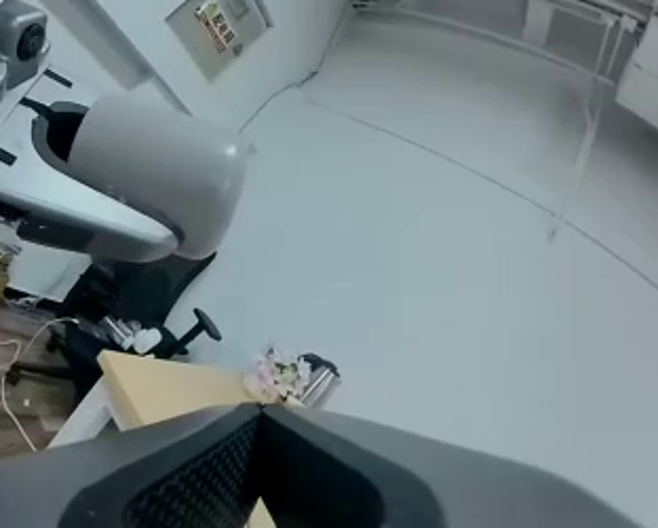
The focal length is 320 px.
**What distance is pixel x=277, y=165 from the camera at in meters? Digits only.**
1.75

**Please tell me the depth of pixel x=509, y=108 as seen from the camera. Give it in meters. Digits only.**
1.55

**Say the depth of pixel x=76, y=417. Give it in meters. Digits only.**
0.45

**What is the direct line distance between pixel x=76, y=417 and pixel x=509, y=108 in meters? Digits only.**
2.13

